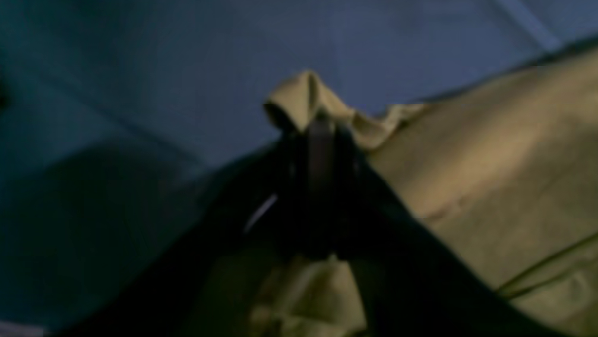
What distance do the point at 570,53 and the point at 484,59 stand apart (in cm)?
6.9

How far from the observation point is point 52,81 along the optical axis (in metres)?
0.144

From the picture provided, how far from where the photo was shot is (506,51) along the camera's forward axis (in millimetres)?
191

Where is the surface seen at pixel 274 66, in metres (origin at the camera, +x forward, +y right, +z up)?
(0.163, -0.012, 0.051)

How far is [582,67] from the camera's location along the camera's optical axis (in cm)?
19.1

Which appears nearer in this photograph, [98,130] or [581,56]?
[98,130]

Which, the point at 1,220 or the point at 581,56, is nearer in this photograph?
the point at 1,220

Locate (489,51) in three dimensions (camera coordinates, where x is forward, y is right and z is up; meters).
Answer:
(0.188, 0.115, 0.071)

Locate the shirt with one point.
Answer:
(523,178)

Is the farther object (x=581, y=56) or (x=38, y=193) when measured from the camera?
(x=581, y=56)

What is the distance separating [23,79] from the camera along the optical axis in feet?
0.464

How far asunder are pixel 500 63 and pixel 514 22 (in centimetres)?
2.6

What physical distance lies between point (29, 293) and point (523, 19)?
0.307 m

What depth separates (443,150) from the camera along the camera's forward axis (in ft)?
0.559

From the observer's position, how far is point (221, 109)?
0.531 feet

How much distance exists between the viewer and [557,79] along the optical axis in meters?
0.188

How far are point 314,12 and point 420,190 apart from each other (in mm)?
106

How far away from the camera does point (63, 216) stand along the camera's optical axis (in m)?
0.155
